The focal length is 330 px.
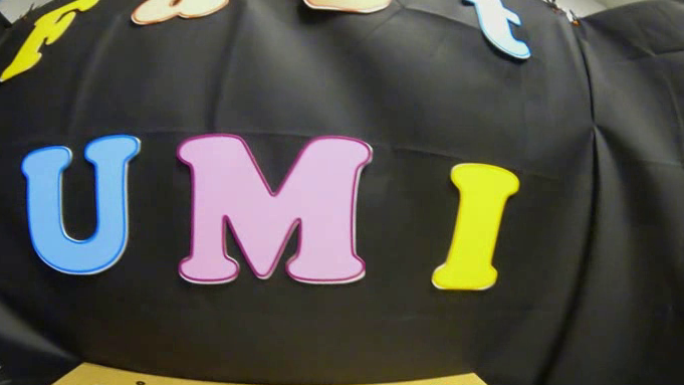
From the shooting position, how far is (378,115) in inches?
25.01

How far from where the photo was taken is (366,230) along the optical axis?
621 millimetres

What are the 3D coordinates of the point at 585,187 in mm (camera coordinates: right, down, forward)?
(645, -54, 688)

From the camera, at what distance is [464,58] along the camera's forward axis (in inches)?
26.60

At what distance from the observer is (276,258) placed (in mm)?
593

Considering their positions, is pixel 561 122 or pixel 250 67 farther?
pixel 561 122

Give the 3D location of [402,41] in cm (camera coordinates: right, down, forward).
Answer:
(13.0, -39.8, 65.5)

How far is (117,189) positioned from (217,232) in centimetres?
25.1

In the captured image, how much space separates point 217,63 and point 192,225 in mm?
384

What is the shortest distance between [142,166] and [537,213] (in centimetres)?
88.8

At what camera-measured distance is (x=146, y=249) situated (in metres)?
0.560

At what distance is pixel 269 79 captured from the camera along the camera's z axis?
607 mm

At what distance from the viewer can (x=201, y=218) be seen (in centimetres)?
56.8

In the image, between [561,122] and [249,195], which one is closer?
[249,195]

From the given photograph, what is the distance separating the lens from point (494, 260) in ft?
2.171

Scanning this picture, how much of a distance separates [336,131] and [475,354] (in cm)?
68.8

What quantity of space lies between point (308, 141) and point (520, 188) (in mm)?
488

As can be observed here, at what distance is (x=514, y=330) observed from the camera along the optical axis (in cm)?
67.4

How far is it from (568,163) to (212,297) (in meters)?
0.936

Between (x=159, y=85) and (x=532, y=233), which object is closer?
(x=159, y=85)

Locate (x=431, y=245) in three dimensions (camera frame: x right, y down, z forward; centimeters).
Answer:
(18.6, 12.1, 64.1)
